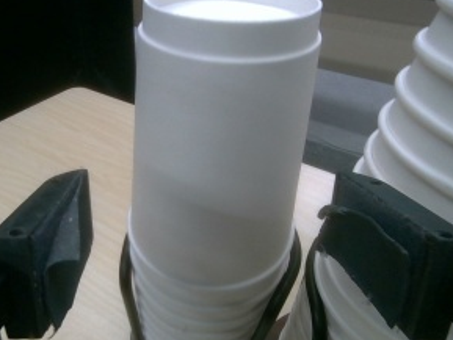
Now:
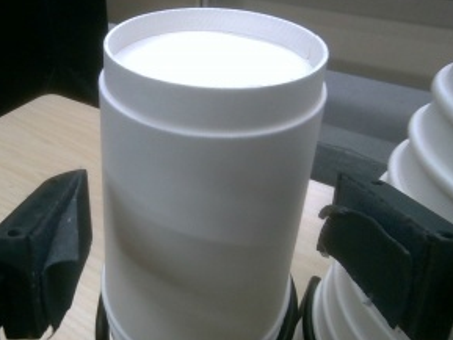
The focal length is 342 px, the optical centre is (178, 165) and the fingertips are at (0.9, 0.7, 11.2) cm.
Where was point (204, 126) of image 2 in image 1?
[222, 53]
